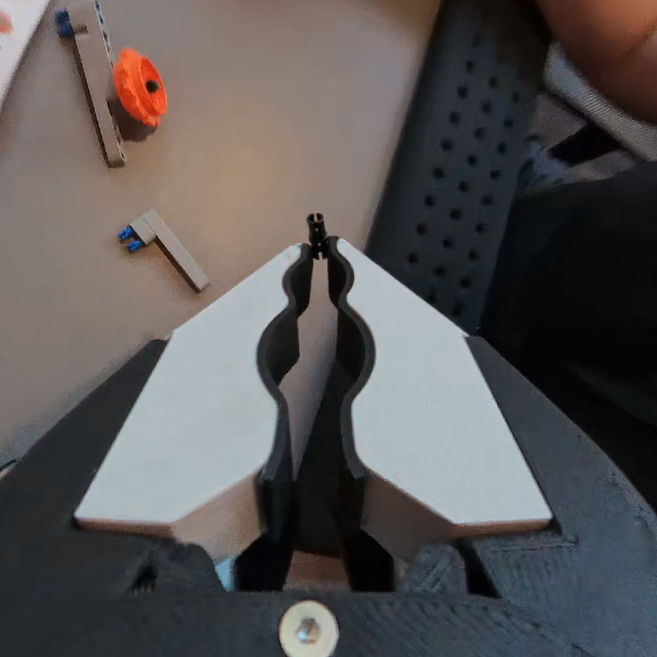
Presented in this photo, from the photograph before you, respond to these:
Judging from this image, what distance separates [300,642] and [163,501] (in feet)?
0.083

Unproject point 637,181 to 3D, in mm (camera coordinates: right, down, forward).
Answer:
(207, -101, 324)

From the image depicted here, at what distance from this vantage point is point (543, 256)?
14.44 inches

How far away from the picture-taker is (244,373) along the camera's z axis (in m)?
0.089

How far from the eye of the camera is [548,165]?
549mm

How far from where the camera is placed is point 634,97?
0.356 metres

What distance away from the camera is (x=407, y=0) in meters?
0.346

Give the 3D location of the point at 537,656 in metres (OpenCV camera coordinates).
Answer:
(0.020, 0.032, 0.051)

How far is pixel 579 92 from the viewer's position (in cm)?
54.8

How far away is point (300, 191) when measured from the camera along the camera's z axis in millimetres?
321

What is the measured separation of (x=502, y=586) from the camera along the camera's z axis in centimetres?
6.1

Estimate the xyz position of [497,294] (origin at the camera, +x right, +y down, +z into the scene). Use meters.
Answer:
(0.135, -0.031, 0.392)

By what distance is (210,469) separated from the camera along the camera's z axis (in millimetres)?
73
